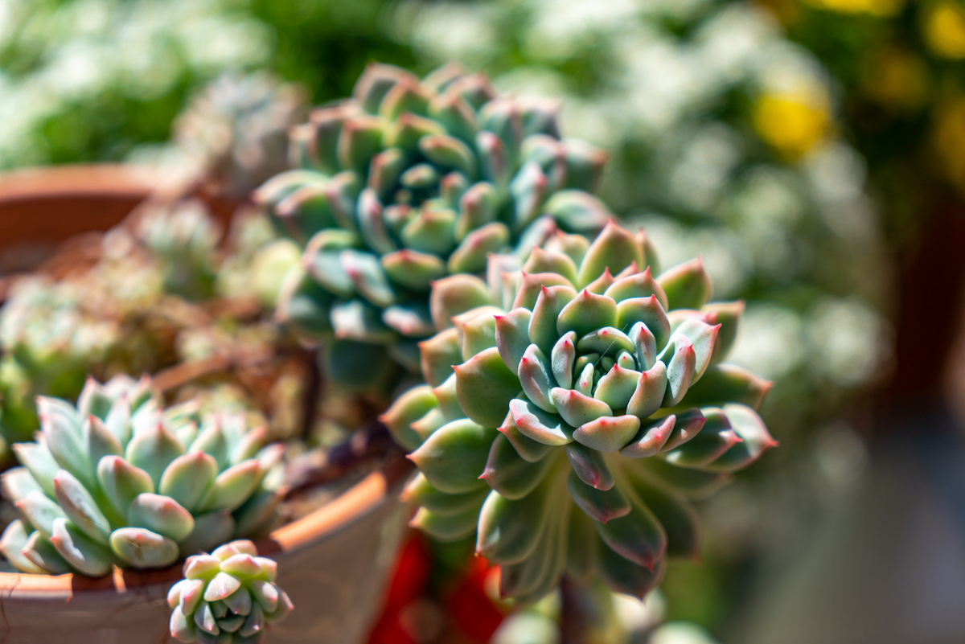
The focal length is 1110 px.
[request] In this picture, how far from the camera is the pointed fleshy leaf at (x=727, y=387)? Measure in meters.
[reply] around 0.29 meters
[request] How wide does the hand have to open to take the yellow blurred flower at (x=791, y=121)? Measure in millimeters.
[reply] around 38 millimeters
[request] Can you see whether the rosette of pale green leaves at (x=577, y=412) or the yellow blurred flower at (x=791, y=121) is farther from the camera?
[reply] the yellow blurred flower
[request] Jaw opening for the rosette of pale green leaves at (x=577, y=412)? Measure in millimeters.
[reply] around 89 millimeters
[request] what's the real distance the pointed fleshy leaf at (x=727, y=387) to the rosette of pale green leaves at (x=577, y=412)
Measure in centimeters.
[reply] around 5 centimeters
